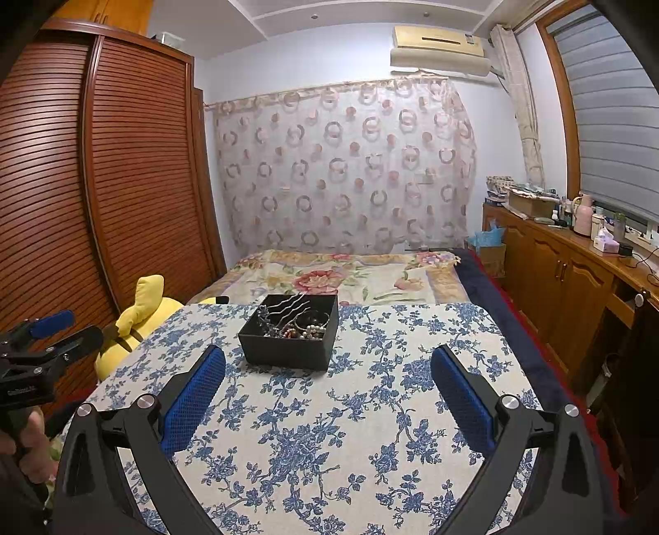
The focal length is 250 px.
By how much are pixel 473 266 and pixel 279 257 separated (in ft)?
3.780

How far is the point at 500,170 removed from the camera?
175.9 centimetres

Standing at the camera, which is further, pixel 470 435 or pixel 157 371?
pixel 157 371

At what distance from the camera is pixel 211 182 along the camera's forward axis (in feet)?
6.945

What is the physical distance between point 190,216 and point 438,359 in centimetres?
143.3

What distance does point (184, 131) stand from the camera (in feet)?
3.510

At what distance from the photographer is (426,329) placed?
40.4cm

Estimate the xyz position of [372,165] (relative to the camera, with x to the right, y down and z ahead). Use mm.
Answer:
(373, -942, 1965)

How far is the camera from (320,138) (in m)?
1.926

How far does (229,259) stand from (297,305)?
226.9 cm

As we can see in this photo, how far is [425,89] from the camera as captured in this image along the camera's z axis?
159.2 cm

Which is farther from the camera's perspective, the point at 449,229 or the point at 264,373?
the point at 449,229

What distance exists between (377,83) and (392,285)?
1.749m

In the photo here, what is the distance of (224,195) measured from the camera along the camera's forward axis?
2.224 m

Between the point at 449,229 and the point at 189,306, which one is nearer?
the point at 189,306

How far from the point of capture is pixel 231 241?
2.415m

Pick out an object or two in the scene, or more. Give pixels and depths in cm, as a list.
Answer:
- box [288, 345]: 33.4 cm
- jewelry [295, 323]: 42.1 cm

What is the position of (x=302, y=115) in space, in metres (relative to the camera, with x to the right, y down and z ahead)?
(-0.226, -1.396, 1.854)
